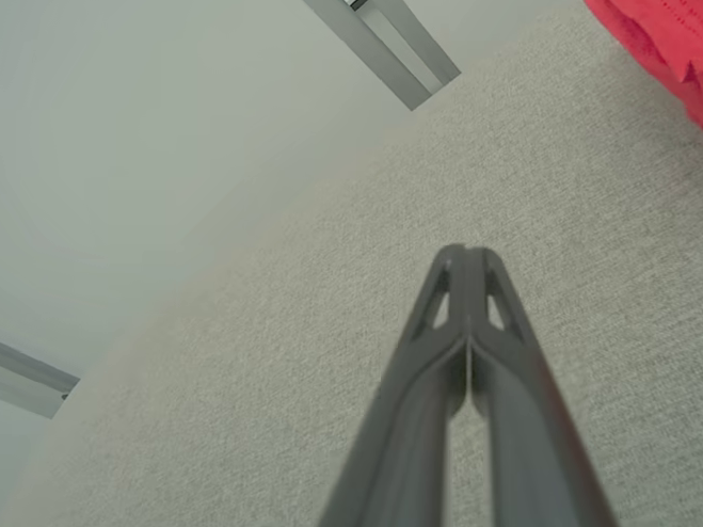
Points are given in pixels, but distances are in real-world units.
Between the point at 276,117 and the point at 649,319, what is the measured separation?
0.700 m

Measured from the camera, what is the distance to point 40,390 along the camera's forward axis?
119.2 centimetres

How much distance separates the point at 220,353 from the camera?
1.343 ft

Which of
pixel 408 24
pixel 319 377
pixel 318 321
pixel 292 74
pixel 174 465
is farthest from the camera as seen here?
pixel 292 74

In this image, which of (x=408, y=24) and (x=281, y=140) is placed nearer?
(x=408, y=24)

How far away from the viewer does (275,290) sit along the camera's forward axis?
1.320 feet

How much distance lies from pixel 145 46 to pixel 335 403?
2.124 ft

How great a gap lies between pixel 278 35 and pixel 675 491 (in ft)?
2.309

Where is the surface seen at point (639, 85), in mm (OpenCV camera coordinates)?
(139, -86, 229)

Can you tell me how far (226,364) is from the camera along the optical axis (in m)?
0.392

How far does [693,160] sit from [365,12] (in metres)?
0.587

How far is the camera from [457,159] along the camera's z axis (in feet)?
1.038

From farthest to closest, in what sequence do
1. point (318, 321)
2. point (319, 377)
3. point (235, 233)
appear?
1. point (235, 233)
2. point (318, 321)
3. point (319, 377)

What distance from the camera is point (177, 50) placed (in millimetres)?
736

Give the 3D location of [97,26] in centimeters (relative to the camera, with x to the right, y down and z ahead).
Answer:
(-33.1, -31.3, 72.4)

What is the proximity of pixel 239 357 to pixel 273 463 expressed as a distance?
10.7 centimetres

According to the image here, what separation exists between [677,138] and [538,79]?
12.6 cm

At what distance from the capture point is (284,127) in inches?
31.54

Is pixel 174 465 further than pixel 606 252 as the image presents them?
Yes

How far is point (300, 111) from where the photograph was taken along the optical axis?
78.1cm

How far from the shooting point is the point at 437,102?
0.410 metres

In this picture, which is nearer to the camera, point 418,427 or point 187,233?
point 418,427

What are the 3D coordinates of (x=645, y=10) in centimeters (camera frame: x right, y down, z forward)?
(10.3, -8.9, 16.3)
